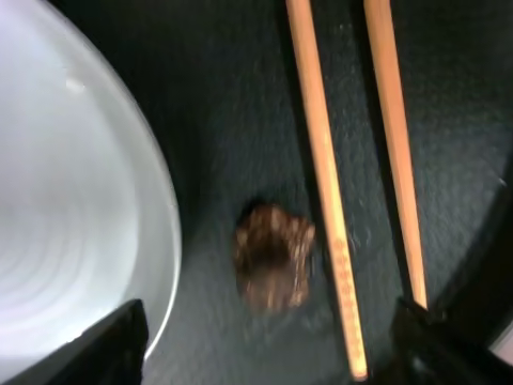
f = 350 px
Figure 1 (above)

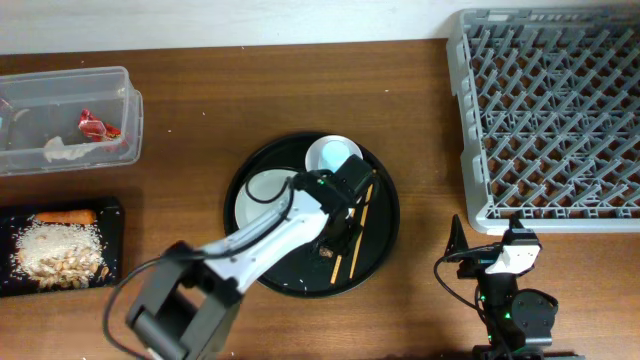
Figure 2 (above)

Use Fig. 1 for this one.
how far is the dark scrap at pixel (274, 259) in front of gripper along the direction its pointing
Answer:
0.044 meters.
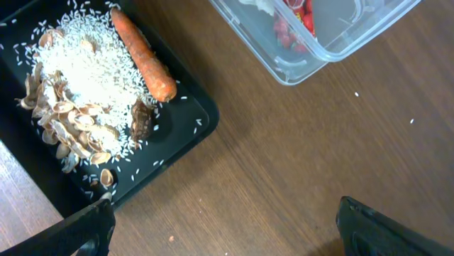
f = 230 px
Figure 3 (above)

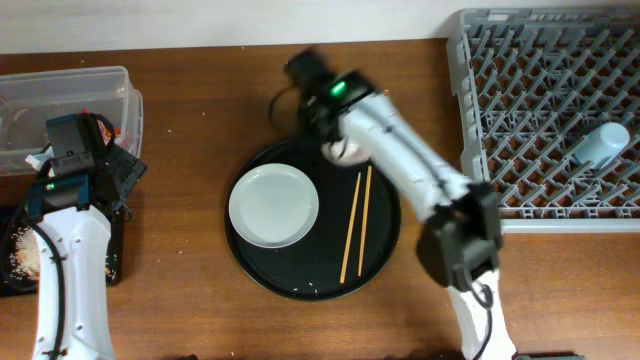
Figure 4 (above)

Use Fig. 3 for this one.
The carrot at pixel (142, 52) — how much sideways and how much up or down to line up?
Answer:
Left by 0.096 meters, up by 0.035 meters.
